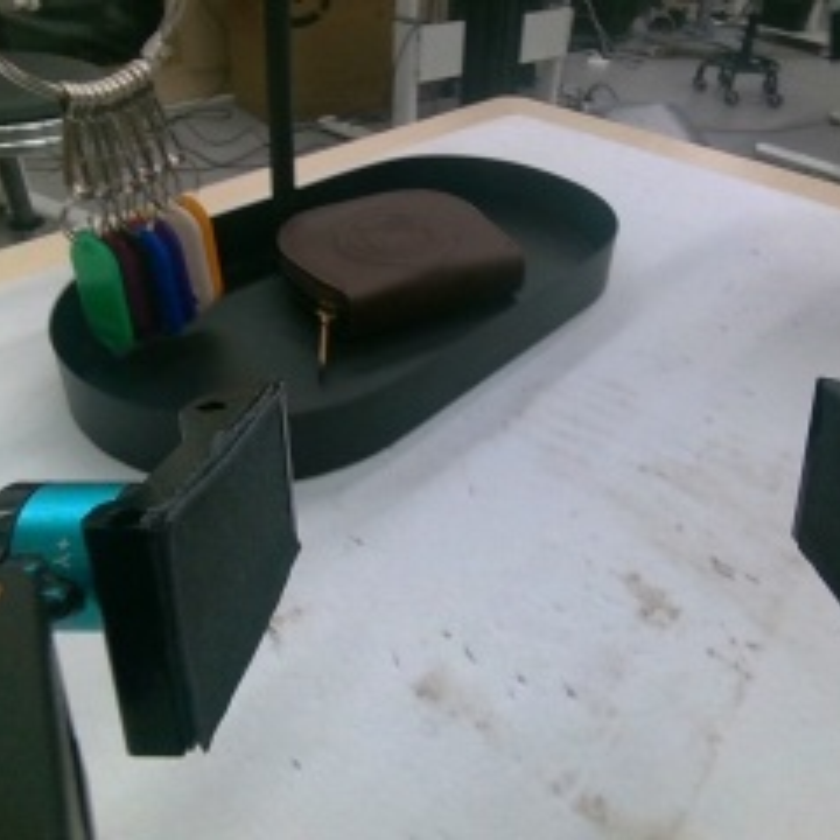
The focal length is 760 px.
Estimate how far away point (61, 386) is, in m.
0.300
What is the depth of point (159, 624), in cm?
7.1
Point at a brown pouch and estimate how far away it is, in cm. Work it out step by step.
Location: (400, 257)
Opposite edges: (294, 284), (497, 229)
Apparent span = √((497 − 294)² + (284 − 229)²) = 210 px
Actual span ≈ 10.4 cm
Distance = focal length × actual span ÷ apparent span = 760 × 10.4 ÷ 210 = 37.6 cm
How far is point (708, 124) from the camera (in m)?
2.896
